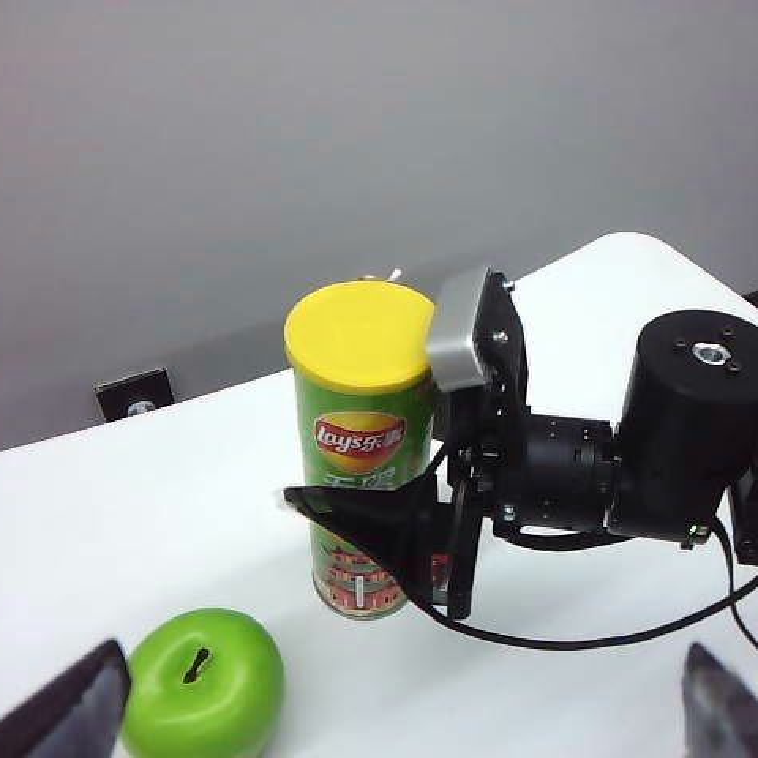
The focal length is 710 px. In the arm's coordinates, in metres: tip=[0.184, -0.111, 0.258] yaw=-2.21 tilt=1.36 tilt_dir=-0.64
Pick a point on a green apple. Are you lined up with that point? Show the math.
Green apple: pixel (207, 701)
Where the gripper would land, going straight down: below the image
Gap right in the image: about -0.106 m
Gap up in the image: about 0.106 m
Image right, in the arm's axes = (cos(yaw), sin(yaw)) = (cos(-2.21), sin(-2.21)) = (-0.597, -0.803)
Image up, in the arm's axes = (-sin(yaw), cos(yaw)) = (0.803, -0.597)
Move = gap right * image right + gap up * image up = -0.106 * (-0.597, -0.803) + 0.106 * (0.803, -0.597) = (0.148, 0.022) m
New position = tip + move = (0.184, -0.111) + (0.148, 0.022) = (0.332, -0.089) m
Length of the move = sqrt(0.148^2 + 0.022^2) = 0.150 m
Lined up (within 0.02 m)? 0.150 >= 0.02, so no
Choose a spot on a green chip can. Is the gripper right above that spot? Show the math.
Green chip can: pixel (360, 476)
Where the gripper would land, going straight down: below the image
Gap right in the image: about -0.038 m
Gap up in the image: about 0.171 m
Image right, in the arm's axes = (cos(yaw), sin(yaw)) = (cos(-2.21), sin(-2.21)) = (-0.597, -0.803)
Image up, in the arm's axes = (-sin(yaw), cos(yaw)) = (0.803, -0.597)
Move = gap right * image right + gap up * image up = -0.038 * (-0.597, -0.803) + 0.171 * (0.803, -0.597) = (0.160, -0.072) m
New position = tip + move = (0.184, -0.111) + (0.160, -0.072) = (0.344, -0.183) m
Length of the move = sqrt(0.160^2 + (-0.072)^2) = 0.175 m
Lined up (within 0.02 m)? 0.175 >= 0.02, so no
